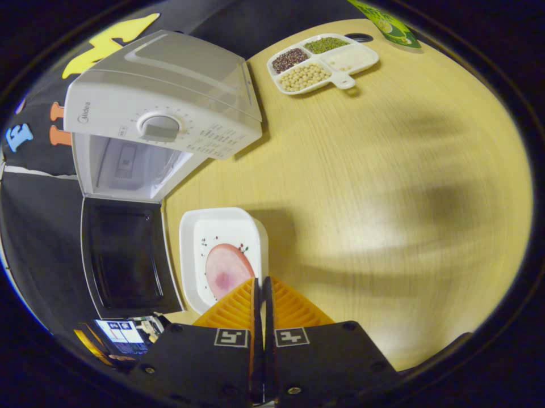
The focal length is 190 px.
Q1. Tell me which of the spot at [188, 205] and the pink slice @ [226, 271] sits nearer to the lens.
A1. the pink slice @ [226, 271]

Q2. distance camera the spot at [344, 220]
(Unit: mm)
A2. around 162 mm

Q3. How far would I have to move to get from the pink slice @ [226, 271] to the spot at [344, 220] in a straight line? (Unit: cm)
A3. around 14.2 cm

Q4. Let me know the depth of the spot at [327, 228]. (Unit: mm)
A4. around 172 mm

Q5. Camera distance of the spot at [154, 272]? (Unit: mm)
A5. around 368 mm

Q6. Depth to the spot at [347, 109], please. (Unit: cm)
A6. around 16.3 cm

